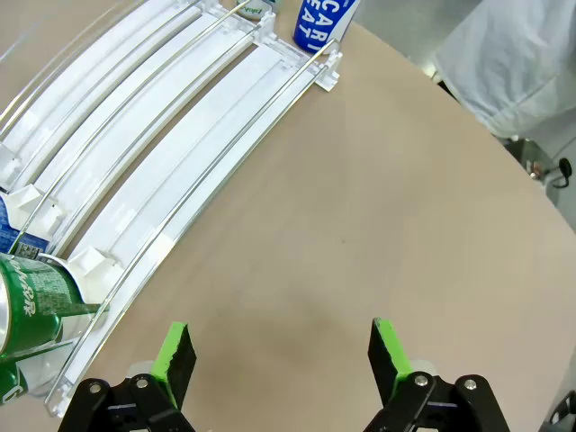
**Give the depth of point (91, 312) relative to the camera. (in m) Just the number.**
0.177

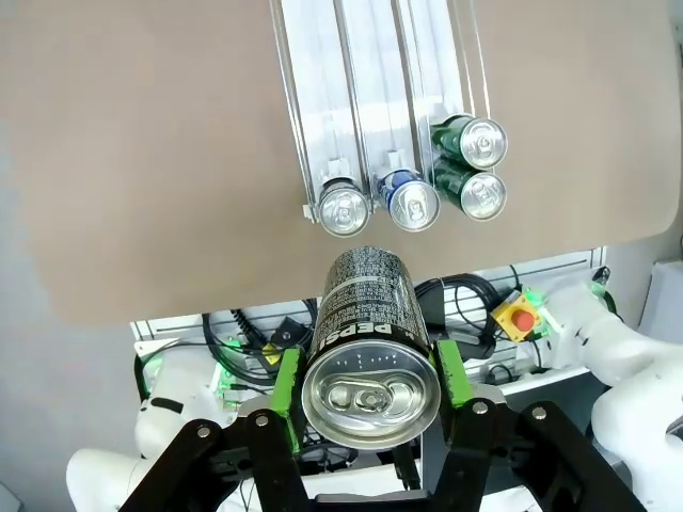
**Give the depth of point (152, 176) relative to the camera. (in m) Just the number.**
0.488

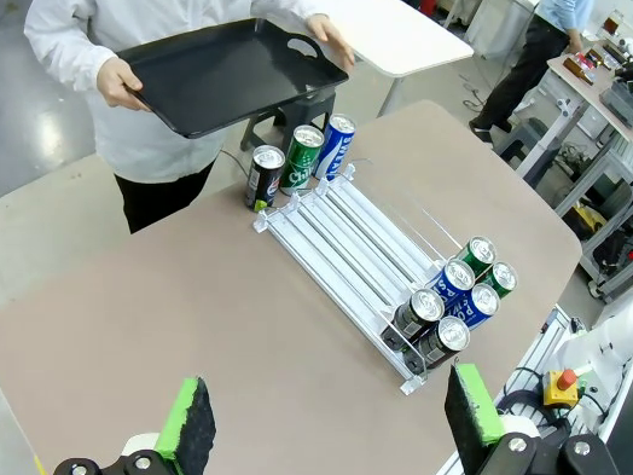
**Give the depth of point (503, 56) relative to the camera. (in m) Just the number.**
3.809

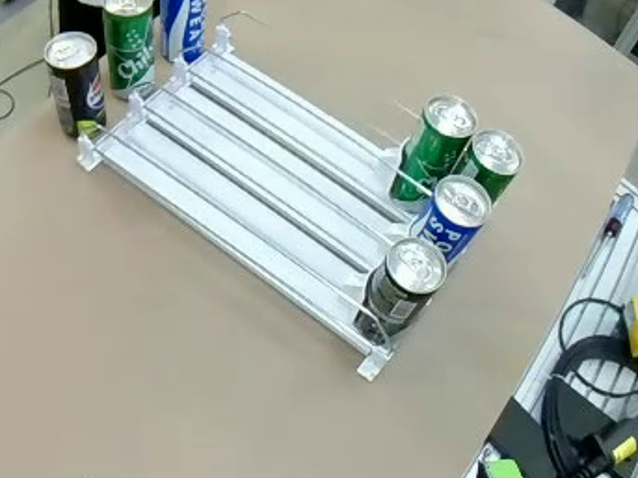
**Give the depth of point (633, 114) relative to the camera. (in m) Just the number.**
0.903

